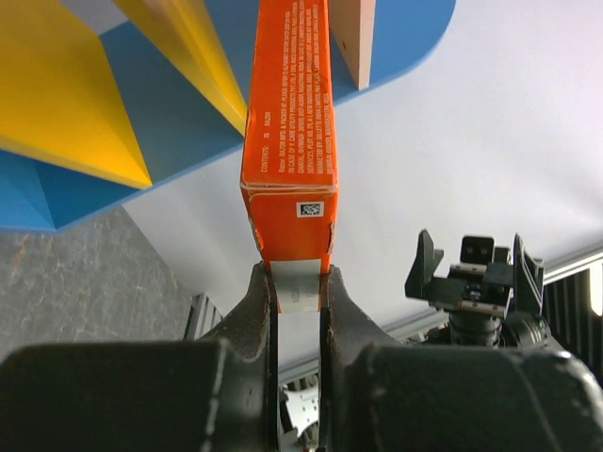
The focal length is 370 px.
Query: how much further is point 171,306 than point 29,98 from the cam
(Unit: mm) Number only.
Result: 351
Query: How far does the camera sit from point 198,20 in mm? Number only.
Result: 326
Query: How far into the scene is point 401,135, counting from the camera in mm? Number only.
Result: 655
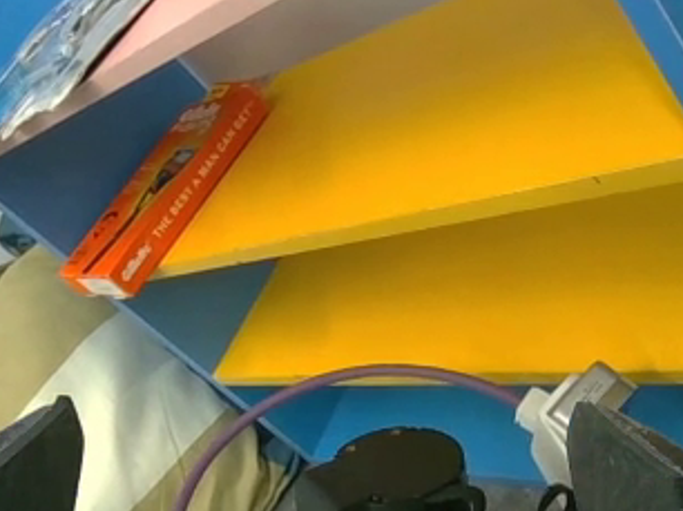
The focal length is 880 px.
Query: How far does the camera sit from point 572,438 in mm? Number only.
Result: 148
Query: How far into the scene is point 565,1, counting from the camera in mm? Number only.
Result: 458
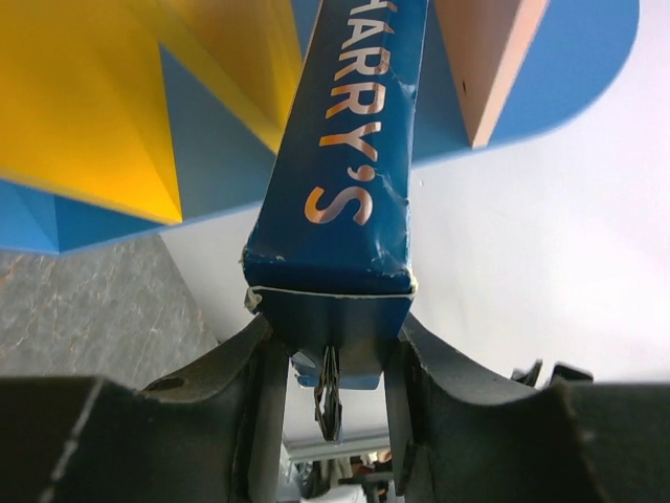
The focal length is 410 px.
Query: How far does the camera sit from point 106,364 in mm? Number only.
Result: 425
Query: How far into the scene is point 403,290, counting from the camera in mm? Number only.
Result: 78
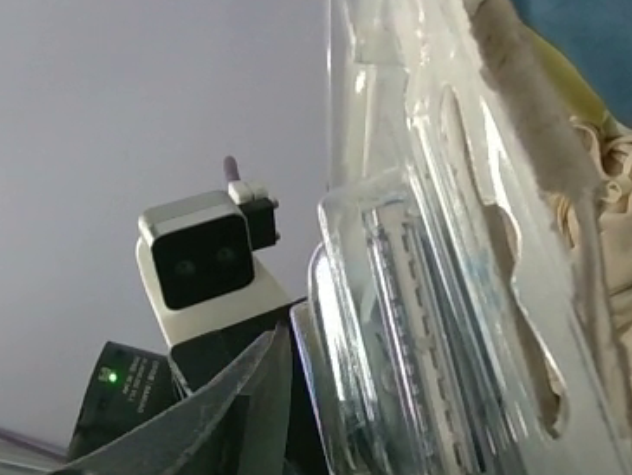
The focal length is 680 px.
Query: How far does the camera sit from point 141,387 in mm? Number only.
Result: 355
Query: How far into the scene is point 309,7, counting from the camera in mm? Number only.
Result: 686
